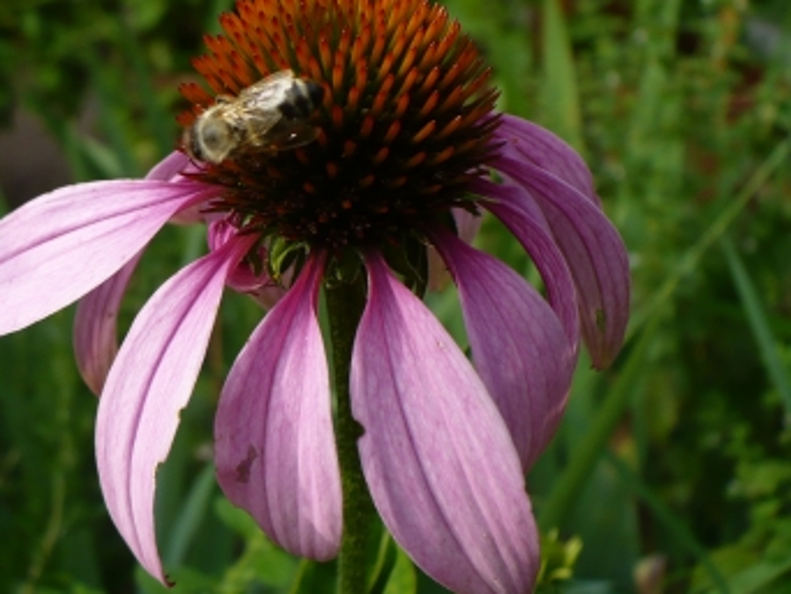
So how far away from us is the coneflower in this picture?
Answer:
170 mm.
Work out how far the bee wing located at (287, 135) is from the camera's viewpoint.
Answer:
174 mm.
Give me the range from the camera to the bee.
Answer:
173 mm.
